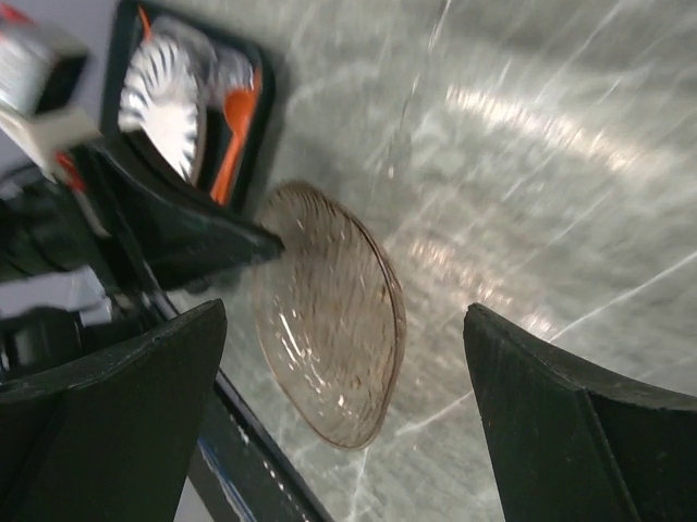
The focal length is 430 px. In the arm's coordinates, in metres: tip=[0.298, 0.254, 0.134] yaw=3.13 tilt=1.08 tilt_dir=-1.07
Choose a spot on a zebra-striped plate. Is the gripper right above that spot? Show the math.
Zebra-striped plate: at (160, 95)
Spot straight below the gripper: (493, 292)
Offset right in the picture ≈ -0.382 m
Offset up in the picture ≈ 0.202 m
Picture right, in the arm's axes = (cos(yaw), sin(yaw)) = (cos(3.13), sin(3.13)) = (-1.000, 0.012)
Picture up, in the arm's axes = (-sin(yaw), cos(yaw)) = (-0.012, -1.000)
Move = offset right * picture right + offset up * picture up = -0.382 * (-1.000, 0.012) + 0.202 * (-0.012, -1.000) = (0.380, -0.207) m
Goal = tip + move = (0.298, 0.254) + (0.380, -0.207) = (0.678, 0.047) m
Distance to move = sqrt(0.380^2 + (-0.207)^2) = 0.433 m
Lined up (within 0.02 m)? 0.433 >= 0.02, so no
